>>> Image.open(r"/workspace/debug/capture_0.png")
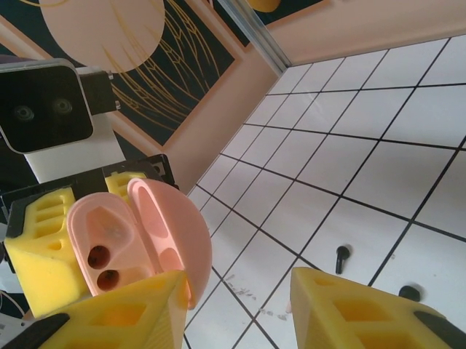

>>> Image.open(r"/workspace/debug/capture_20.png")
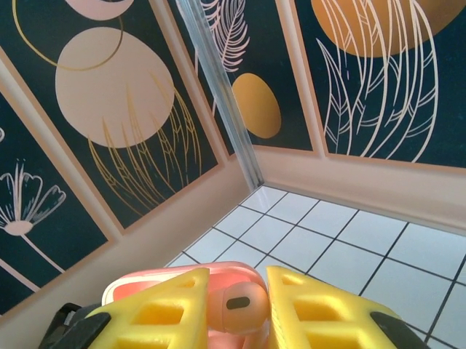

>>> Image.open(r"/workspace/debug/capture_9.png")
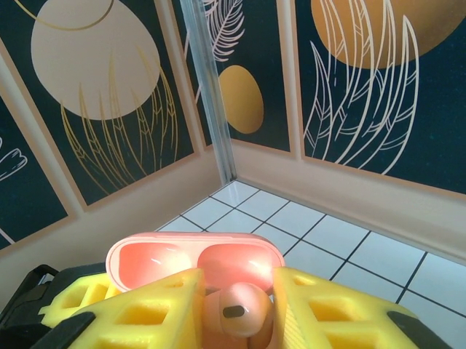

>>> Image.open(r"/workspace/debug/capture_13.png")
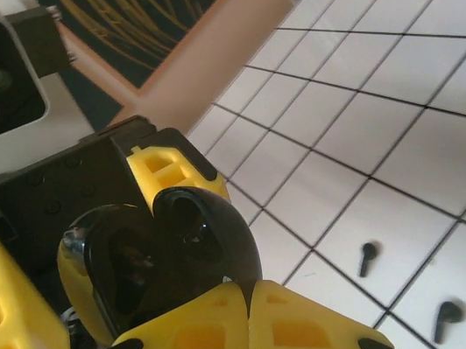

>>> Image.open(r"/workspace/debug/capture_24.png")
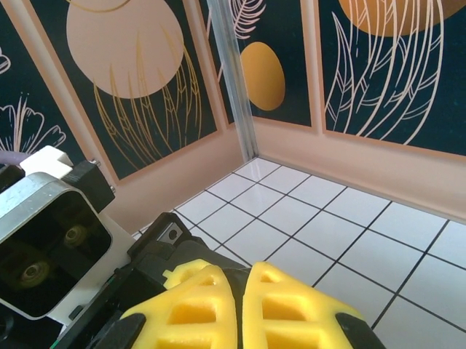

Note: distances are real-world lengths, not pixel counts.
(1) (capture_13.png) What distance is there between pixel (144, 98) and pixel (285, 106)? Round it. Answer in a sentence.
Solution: I get 0.31 m.
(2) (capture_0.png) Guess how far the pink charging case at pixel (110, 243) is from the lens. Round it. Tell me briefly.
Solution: 0.10 m, roughly.
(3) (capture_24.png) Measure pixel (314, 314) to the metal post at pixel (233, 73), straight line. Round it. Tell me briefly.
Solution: Straight line: 0.80 m.
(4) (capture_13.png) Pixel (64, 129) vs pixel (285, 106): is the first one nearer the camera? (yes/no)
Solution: Yes
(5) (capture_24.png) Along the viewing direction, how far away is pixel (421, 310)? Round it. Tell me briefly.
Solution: Roughly 0.39 m from the viewpoint.
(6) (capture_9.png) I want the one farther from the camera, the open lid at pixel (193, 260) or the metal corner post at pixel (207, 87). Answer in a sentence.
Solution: That's the metal corner post.
